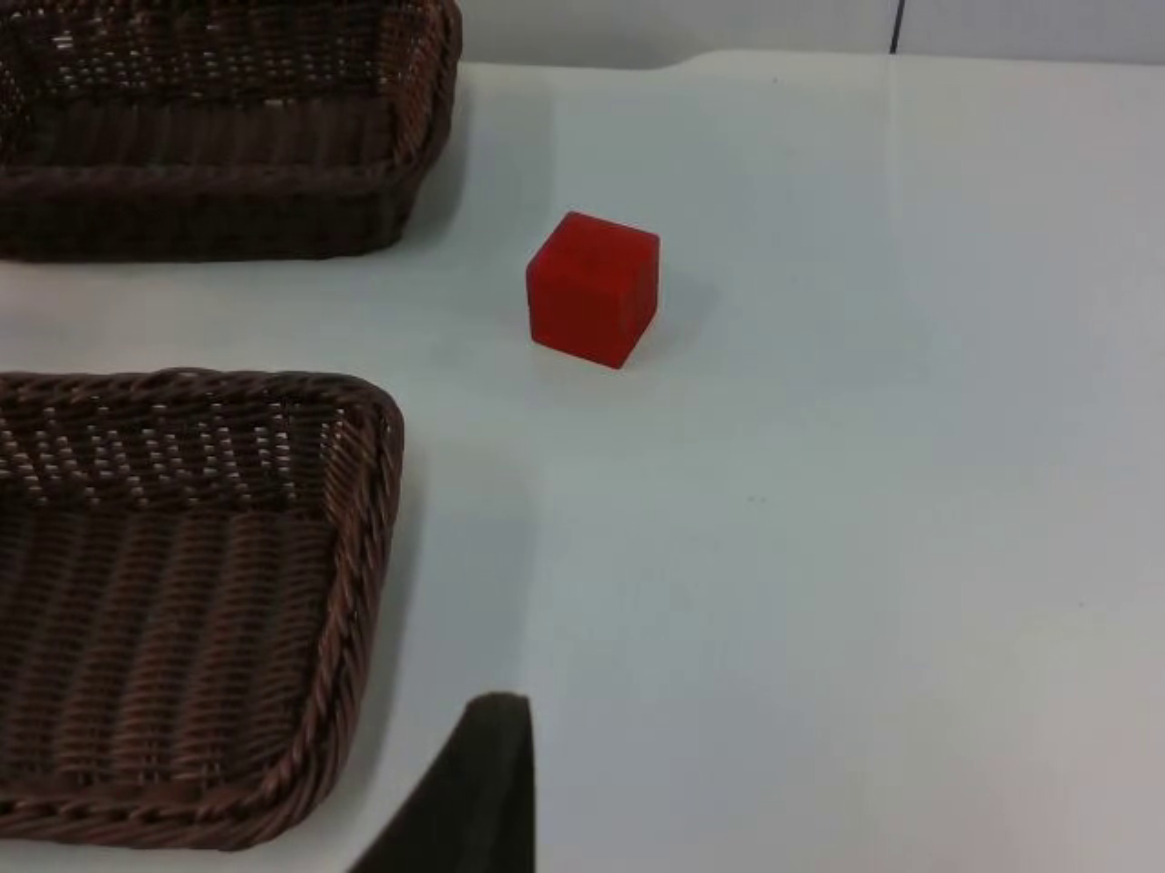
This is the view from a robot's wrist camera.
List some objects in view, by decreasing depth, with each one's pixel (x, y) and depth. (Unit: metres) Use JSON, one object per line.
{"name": "brown wicker basket", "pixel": [131, 130], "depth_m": 0.662}
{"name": "red cube", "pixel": [594, 284], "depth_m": 0.512}
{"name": "brown wicker basket", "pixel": [192, 562], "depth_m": 0.463}

